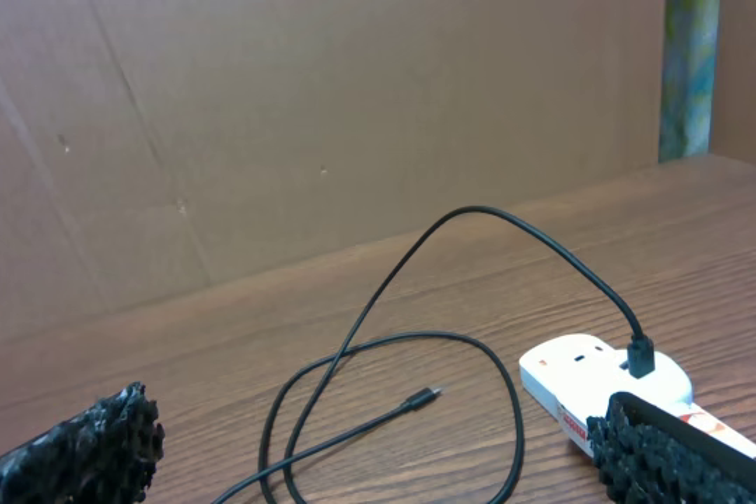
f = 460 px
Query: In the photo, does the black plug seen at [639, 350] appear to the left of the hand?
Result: no
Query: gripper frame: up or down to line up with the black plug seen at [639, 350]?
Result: down
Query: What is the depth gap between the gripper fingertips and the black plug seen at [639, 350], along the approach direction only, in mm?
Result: 139
